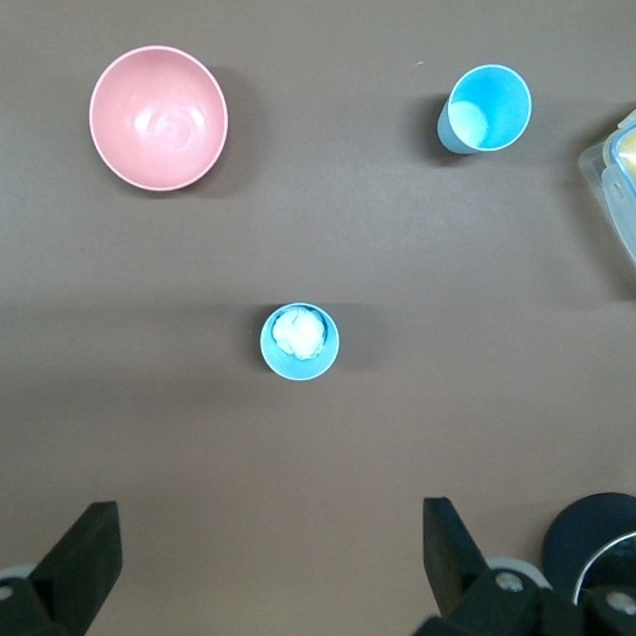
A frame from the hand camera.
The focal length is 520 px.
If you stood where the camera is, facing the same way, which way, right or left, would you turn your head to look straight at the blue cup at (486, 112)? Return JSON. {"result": "right"}
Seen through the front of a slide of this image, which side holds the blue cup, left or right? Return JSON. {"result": "right"}
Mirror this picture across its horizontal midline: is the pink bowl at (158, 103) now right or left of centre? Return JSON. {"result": "left"}
